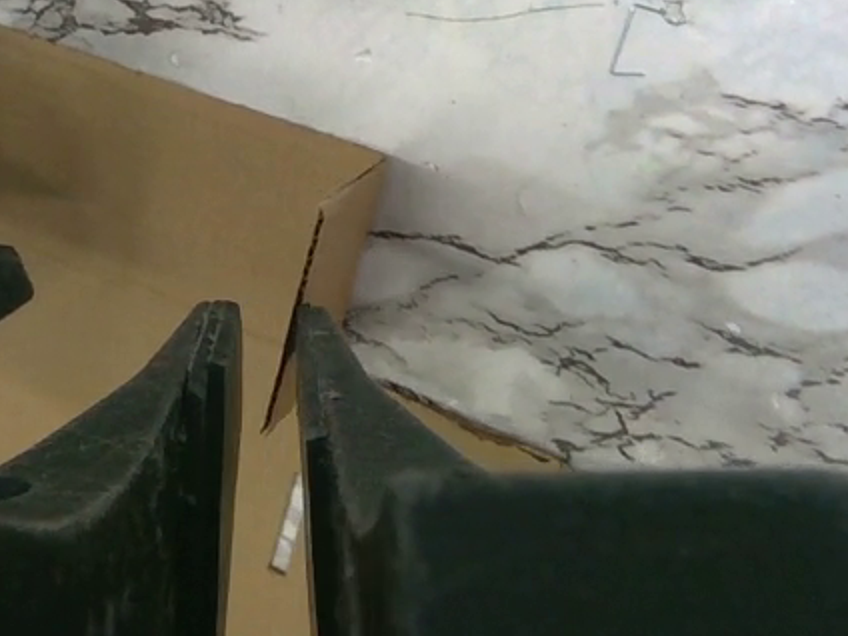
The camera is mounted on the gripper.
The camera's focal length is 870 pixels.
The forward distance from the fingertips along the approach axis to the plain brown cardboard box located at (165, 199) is 1.9 in.
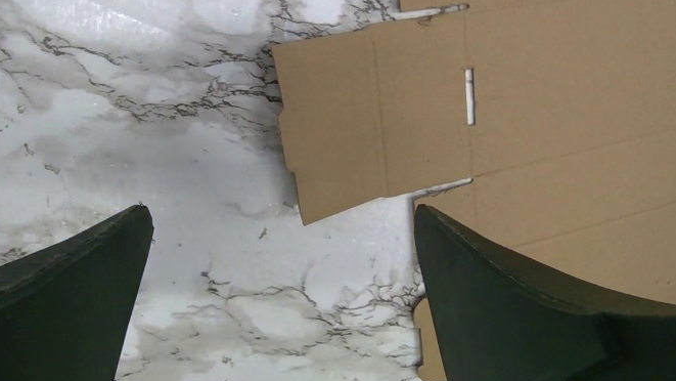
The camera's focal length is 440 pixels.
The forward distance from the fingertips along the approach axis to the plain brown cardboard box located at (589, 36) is 5.0 in.
